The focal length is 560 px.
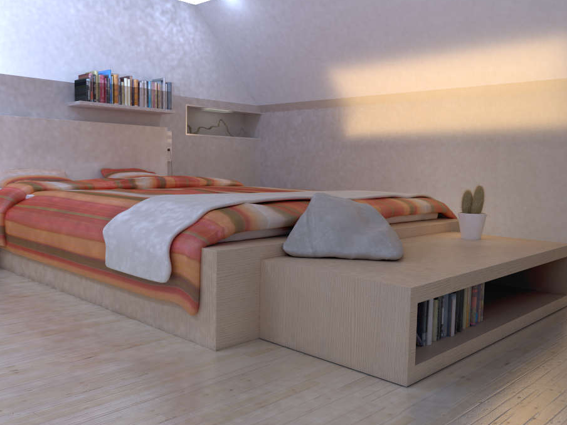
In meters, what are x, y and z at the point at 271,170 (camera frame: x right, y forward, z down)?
(-0.13, 6.11, -0.46)

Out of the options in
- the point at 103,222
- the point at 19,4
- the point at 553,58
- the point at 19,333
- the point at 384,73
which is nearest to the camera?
the point at 19,333

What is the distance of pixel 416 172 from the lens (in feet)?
16.0

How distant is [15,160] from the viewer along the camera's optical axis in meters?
4.23

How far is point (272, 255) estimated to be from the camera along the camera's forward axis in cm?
213

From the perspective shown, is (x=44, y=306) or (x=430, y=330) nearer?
(x=430, y=330)

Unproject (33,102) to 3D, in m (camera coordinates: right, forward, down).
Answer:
(-1.98, 4.40, -0.87)

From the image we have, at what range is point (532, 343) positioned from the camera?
2130 mm

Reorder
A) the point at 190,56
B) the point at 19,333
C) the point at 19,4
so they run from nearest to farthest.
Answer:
the point at 19,333 < the point at 19,4 < the point at 190,56

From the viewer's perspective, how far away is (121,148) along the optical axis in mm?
4860

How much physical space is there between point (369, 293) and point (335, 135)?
12.7 ft

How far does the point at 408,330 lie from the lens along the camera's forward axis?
1656mm

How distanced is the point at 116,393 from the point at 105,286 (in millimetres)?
987

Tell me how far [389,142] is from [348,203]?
2.80m

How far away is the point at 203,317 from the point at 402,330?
2.38ft

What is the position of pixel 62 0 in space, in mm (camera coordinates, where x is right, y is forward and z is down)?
(-1789, 4503, -1717)

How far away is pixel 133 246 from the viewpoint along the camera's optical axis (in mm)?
2176

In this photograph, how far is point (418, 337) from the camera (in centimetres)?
186

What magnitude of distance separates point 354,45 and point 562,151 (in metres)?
1.86

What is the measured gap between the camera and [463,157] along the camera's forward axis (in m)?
4.56

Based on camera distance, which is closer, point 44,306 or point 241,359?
point 241,359

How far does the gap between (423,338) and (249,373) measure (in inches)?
23.8
